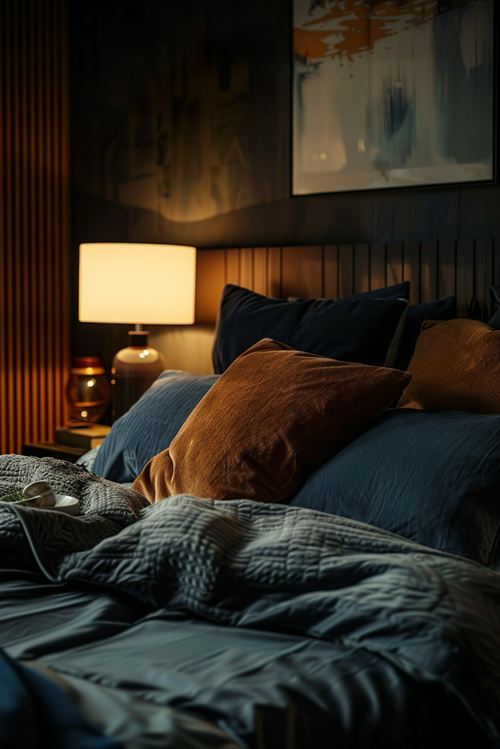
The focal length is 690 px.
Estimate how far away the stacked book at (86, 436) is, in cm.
287.5
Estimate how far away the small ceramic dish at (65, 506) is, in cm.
127.2
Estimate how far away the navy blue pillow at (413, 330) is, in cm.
206.2
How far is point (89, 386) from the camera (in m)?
3.064
